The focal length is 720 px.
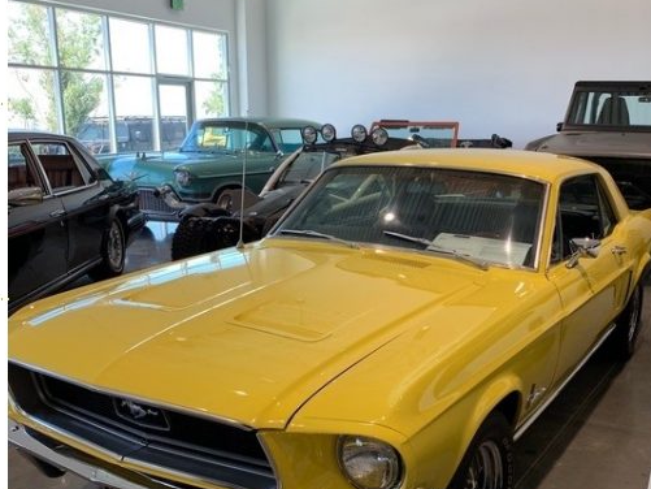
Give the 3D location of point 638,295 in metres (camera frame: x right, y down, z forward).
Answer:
(2.03, 0.33, 4.55)

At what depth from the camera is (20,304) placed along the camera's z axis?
4.76 metres

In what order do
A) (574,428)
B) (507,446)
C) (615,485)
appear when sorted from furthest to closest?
(574,428)
(615,485)
(507,446)

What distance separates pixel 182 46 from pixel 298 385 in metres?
14.1

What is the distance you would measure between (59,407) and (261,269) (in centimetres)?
100

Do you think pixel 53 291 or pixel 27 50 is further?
pixel 27 50

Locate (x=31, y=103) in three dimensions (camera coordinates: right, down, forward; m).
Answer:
(-4.78, -2.27, 12.20)

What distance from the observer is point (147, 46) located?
14.3 meters

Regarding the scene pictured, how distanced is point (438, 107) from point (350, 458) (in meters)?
13.7

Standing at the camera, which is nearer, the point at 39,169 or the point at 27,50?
the point at 39,169

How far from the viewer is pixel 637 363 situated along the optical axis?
4.42 metres

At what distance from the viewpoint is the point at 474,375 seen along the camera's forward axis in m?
2.13

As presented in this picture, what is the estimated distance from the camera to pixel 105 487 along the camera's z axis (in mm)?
2152

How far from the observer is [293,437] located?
1.82 m

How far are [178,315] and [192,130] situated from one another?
27.4 ft

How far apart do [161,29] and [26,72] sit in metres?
3.16

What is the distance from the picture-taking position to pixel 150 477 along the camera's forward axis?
2056mm

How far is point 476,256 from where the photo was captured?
299 centimetres

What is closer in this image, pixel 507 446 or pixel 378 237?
pixel 507 446

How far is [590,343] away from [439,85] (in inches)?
477

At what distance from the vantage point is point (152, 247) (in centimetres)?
840

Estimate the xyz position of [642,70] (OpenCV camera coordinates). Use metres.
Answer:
(5.59, -3.04, 12.70)

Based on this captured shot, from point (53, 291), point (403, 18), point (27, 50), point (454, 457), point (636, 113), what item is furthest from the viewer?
point (403, 18)
